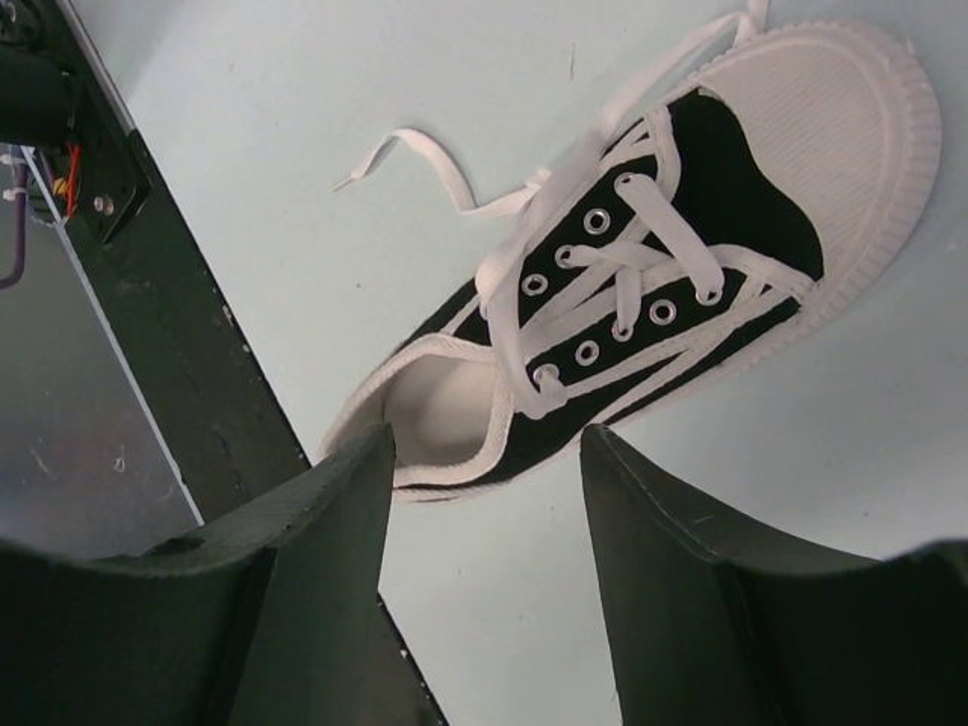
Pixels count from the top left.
Would lifting the black base rail at (174, 341) straight up in the picture leave it on the right side of the image?
1) yes
2) no
Answer: 2)
Seen from the camera, to align the gripper with the black base rail at (174, 341), should I move the black base rail at (174, 341) left or right?
1) right
2) left
Answer: 1)
If the shoe at (666, 273) were pushed a little toward the left edge of the frame, would it get farther from the centre?
1) yes
2) no
Answer: 2)
